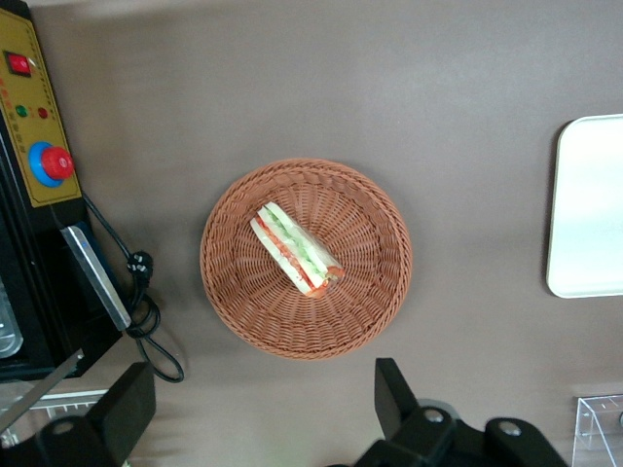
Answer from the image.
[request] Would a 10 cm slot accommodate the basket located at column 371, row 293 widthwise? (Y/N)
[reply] N.
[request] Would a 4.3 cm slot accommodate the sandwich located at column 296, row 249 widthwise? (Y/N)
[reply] N.
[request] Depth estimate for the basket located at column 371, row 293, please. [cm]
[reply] About 57.5 cm.
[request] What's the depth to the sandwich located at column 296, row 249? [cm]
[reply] About 48.6 cm.
